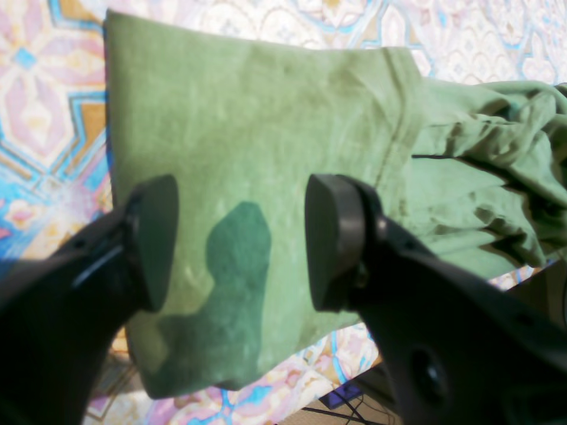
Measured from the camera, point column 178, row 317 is 14 cm away.
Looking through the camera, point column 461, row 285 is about 6 cm away.
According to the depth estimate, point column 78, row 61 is 14 cm from the camera.
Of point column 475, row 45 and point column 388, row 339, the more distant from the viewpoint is point column 475, row 45.
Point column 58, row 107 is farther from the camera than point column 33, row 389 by 8 cm.
